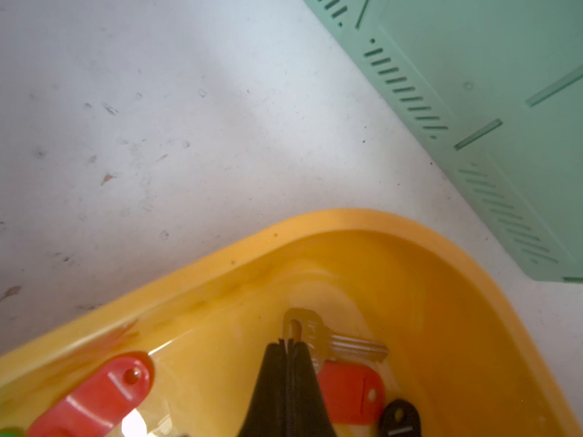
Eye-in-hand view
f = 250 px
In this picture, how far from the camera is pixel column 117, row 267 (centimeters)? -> 11.8 centimeters
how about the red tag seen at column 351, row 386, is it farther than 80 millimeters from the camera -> yes
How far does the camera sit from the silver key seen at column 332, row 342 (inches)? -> 4.6 inches
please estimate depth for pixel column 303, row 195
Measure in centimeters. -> 13.2 centimeters
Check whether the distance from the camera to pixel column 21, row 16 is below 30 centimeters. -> yes
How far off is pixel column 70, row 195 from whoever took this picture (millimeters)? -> 121 millimeters
